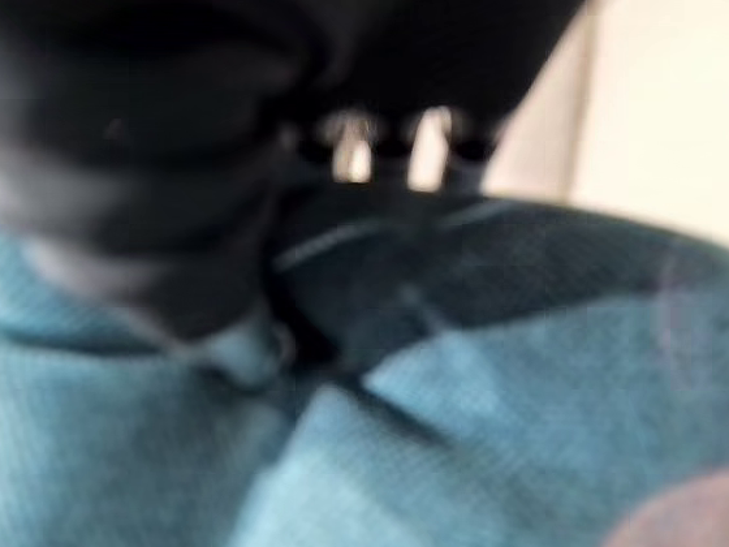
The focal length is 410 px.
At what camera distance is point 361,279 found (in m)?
0.090

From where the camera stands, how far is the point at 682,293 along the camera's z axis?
79mm

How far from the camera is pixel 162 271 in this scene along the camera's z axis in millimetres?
69

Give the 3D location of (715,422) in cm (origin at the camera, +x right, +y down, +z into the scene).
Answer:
(6.0, 2.6, 6.9)

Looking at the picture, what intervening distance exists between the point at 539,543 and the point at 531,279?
1.87 inches

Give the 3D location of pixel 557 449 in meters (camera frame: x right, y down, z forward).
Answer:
(0.035, 0.032, 0.072)

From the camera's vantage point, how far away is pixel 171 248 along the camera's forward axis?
0.217ft

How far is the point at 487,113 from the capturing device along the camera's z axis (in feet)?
0.284

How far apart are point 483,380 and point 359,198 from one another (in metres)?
0.047

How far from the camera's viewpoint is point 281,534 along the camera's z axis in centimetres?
8.4

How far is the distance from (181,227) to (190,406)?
0.045 m

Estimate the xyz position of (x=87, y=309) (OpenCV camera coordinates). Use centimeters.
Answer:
(-5.7, 0.8, 8.4)

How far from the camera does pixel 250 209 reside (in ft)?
0.229

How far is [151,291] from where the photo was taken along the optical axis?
7.1 cm

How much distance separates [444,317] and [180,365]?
0.059 metres

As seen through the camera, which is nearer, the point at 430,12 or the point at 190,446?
the point at 430,12

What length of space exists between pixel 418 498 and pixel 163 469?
2.15 inches

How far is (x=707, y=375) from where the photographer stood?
72 millimetres

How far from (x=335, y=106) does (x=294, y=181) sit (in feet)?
0.078
